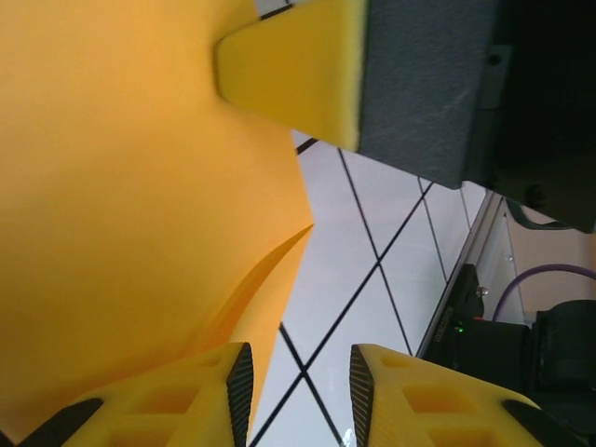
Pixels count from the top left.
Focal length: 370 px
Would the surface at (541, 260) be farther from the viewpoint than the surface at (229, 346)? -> yes
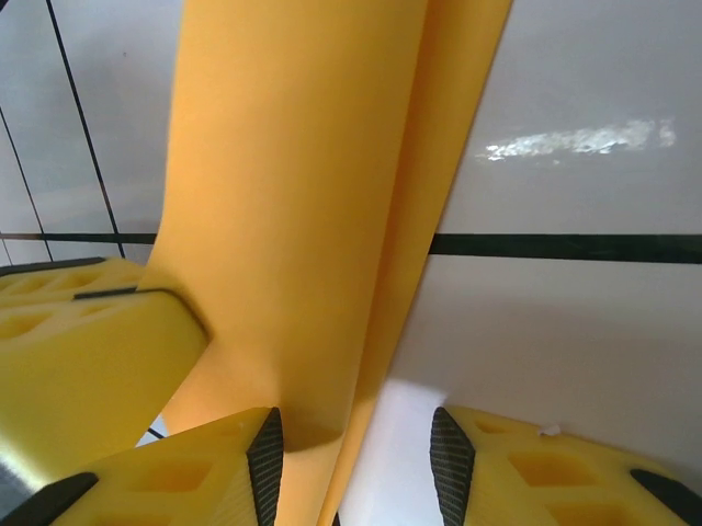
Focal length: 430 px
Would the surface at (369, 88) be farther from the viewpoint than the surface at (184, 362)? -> no
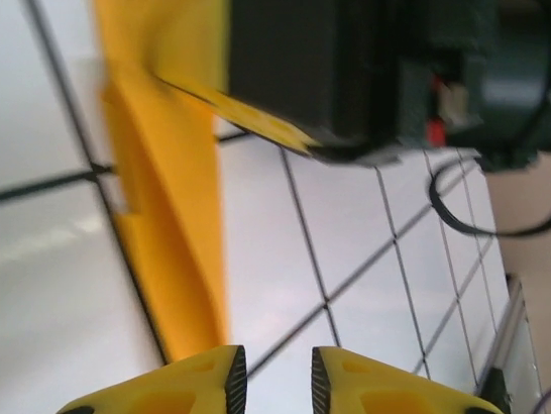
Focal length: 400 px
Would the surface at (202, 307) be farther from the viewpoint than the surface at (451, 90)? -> yes
